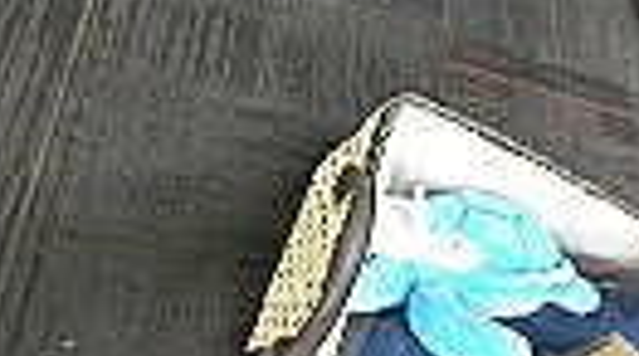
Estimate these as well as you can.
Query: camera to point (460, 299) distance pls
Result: Roughly 33.6cm.
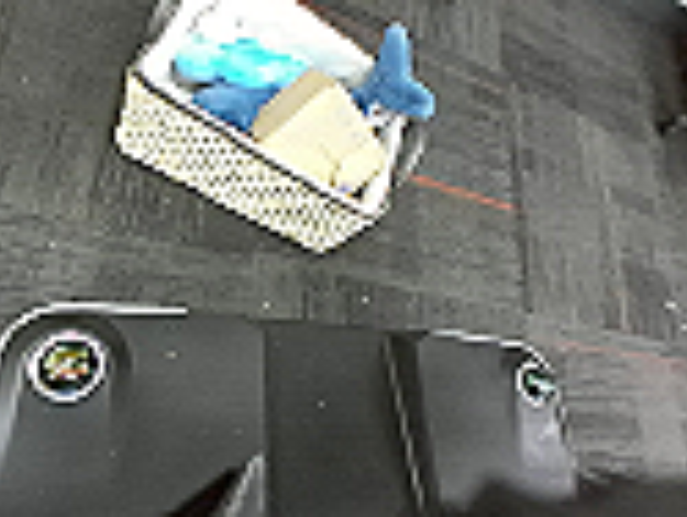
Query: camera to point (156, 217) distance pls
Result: Roughly 74.0cm.
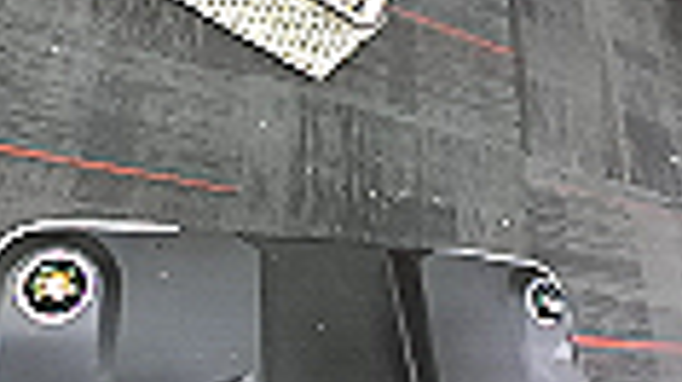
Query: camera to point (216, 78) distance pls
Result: Roughly 81.7cm.
